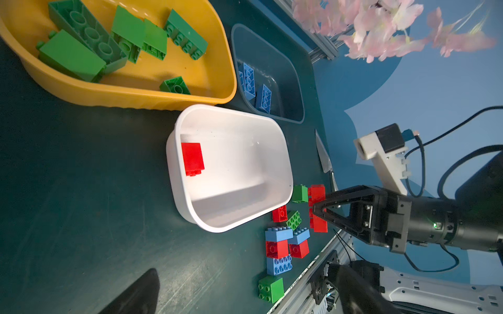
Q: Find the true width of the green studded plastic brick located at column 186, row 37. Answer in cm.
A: 3.6 cm
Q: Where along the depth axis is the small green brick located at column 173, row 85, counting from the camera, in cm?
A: 26.6 cm
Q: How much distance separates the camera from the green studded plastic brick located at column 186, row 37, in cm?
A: 27.4 cm
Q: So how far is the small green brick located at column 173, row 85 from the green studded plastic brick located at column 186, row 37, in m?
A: 0.076 m
